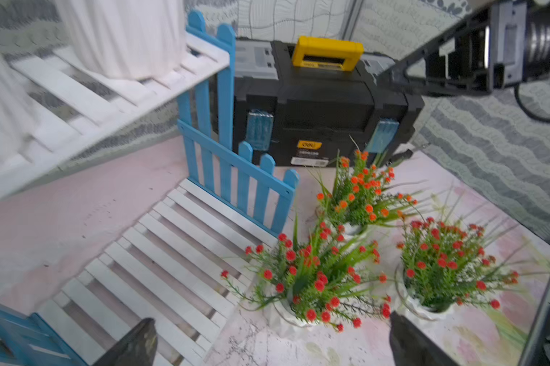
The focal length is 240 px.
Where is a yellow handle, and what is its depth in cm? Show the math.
Position in the image: (315, 48)
Edge pixels: (294, 50), (359, 57)
Size in pixels = √((359 - 294)² + (57 - 50)²) = 65 px
Physical size ≈ 12.3 cm
Depth = focal length · physical size / size in pixels = 240 · 12.3 / 65 = 45.4 cm
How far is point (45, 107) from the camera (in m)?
0.17
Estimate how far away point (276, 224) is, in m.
0.41
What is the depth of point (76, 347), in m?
0.30
